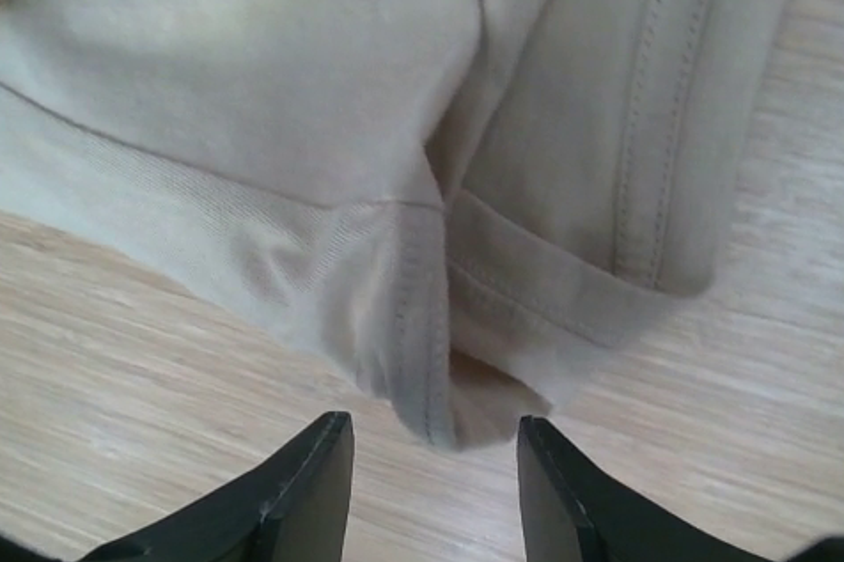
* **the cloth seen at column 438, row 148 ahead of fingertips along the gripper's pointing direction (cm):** 5
